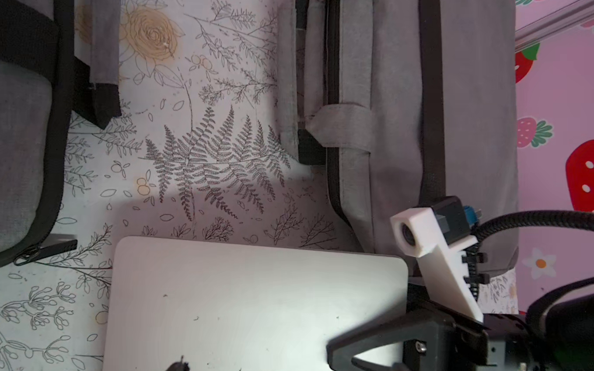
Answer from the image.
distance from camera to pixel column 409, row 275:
239 mm.
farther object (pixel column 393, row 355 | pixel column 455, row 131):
Pixel column 455, row 131.
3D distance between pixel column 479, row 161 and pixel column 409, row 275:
189 mm.
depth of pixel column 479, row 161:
348 mm.
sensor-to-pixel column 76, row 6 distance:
224 mm.
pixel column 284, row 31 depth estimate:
299 mm.
